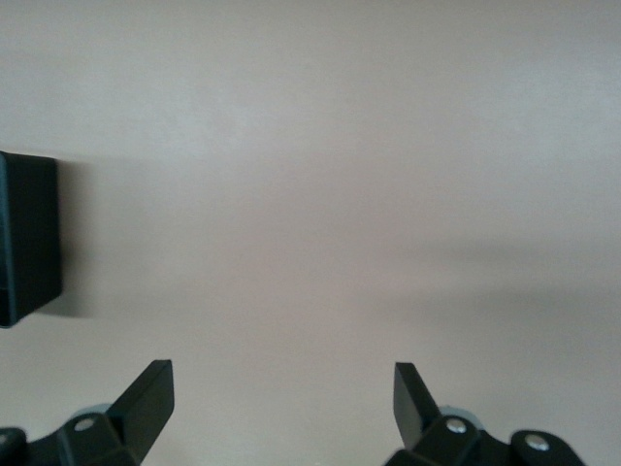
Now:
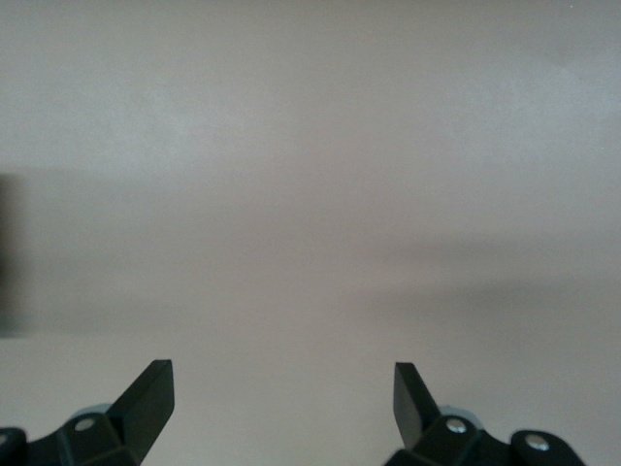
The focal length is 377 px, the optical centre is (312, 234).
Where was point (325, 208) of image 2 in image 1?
[382, 202]
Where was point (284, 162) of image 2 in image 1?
[343, 156]
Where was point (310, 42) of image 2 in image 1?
[374, 35]
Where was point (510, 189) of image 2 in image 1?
[578, 189]
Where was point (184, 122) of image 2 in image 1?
[246, 114]
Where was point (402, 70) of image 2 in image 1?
[468, 64]
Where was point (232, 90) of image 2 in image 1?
[294, 83]
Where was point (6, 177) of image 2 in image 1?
[76, 165]
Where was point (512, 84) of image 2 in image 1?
[586, 79]
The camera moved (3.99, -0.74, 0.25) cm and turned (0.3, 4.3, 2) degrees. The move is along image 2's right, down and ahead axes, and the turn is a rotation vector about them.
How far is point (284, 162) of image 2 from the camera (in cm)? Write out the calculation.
In image 1: (343, 156)
Lens distortion: small
Corrected for the turn = (343, 156) rotated by (-0.3, -4.3, -2) degrees = (312, 158)
Parallax in x = 312 − 284 = 28 px
Pixels from centre = 312 − 312 = 0 px
Depth = (focal length × move right − pixels from centre × move ahead) / parallax = (377 × 3.99 − 0 × 0.25) / 28 = (1504.23 − 0) / 28 = 1504.23 / 28 = 53.7 cm
